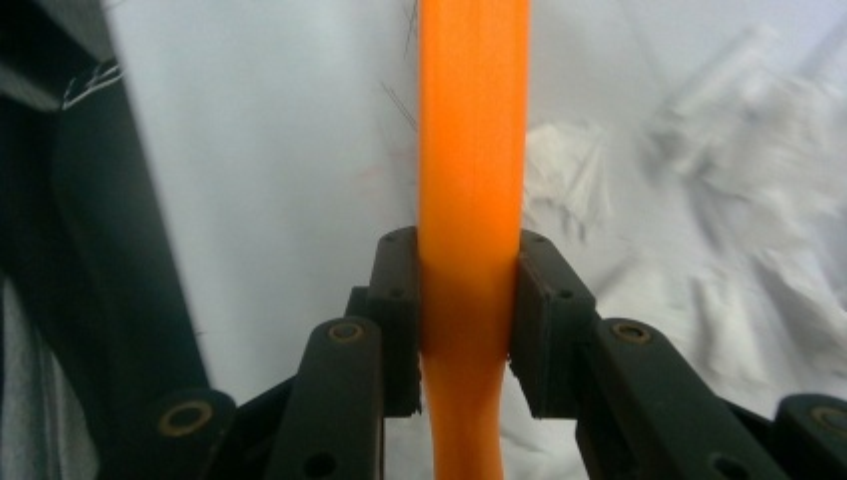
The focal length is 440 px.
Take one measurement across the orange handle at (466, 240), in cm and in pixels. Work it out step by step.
True span: about 2.0 cm
Opposite edges: (420, 240), (518, 240)
Apparent span = 518 - 420 = 98 px
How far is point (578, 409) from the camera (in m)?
0.077
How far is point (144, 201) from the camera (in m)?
0.204
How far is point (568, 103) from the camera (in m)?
0.160
